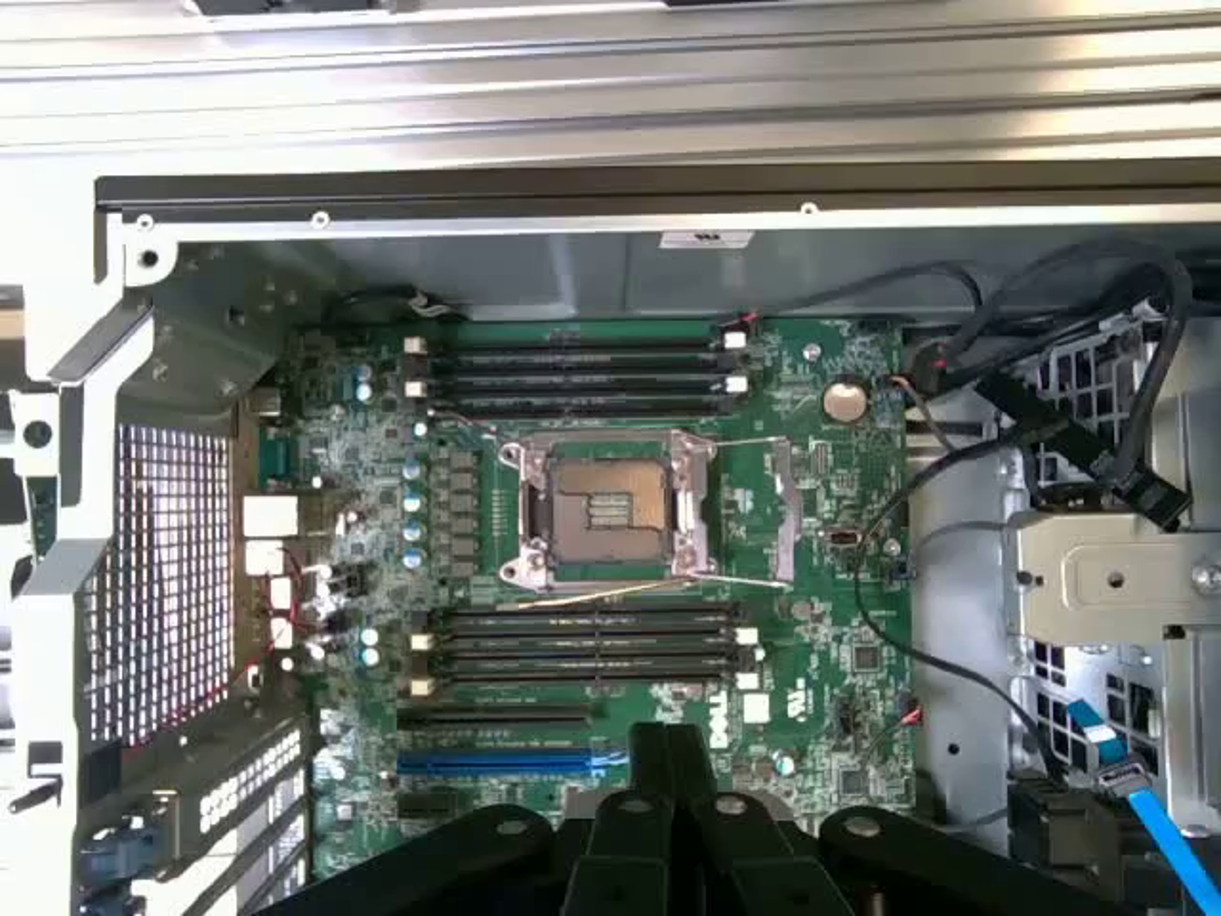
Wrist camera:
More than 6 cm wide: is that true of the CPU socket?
Yes.
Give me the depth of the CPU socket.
35.8 cm.
